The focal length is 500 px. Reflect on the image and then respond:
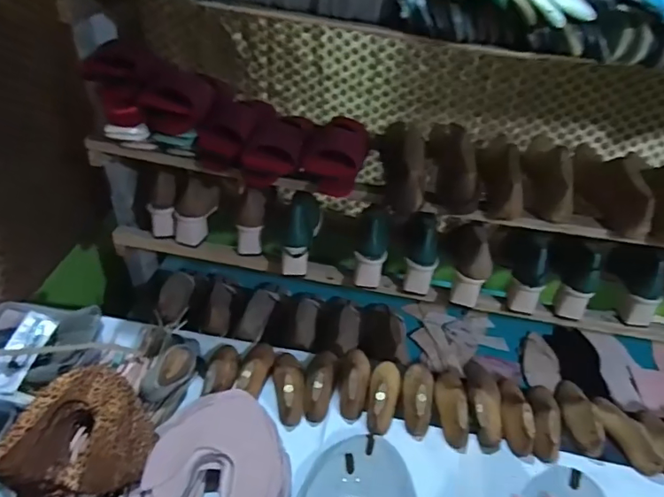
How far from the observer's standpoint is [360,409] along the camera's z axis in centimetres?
82.1

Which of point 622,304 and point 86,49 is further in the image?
point 622,304

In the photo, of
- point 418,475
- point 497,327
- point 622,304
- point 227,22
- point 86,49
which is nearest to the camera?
point 418,475

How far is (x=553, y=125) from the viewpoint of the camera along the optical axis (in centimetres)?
104.4

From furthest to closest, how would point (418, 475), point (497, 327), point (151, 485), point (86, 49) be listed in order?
point (497, 327)
point (86, 49)
point (418, 475)
point (151, 485)

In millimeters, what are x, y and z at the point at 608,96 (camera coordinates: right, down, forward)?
(551, -303, 996)

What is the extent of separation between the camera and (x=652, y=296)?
0.874 metres

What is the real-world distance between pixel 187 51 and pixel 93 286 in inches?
25.67

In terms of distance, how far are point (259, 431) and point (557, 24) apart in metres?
0.648

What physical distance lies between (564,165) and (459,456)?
481 millimetres

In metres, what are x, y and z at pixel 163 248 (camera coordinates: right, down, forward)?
(-0.340, -0.001, 1.007)

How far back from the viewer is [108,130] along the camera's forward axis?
2.527ft

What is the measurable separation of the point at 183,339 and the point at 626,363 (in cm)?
98.4

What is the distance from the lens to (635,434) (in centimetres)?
77.6

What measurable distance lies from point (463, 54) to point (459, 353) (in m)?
0.640

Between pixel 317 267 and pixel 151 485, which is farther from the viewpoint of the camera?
pixel 317 267

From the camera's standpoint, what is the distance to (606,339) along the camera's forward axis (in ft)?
3.884

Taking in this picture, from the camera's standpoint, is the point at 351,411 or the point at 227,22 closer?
the point at 351,411

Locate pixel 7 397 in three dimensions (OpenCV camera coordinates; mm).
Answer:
(-470, 216, 724)

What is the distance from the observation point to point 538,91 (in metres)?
1.011

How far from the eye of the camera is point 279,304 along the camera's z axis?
1.136 m

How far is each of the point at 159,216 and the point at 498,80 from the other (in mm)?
728

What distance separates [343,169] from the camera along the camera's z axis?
29.64 inches
